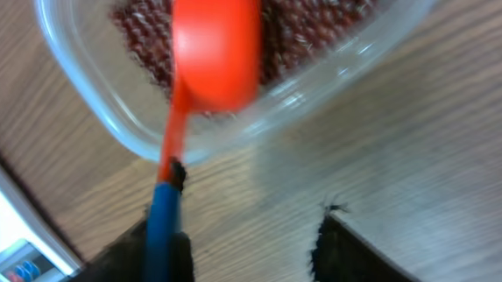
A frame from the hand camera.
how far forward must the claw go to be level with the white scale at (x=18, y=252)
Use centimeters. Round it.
11 cm in the pointing direction.
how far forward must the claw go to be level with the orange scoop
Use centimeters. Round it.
6 cm in the pointing direction.
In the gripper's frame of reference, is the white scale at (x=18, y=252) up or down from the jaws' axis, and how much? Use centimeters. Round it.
It's 14 cm down in the gripper's frame.
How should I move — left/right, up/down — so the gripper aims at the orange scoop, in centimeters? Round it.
Roughly 1 cm left and 7 cm up.
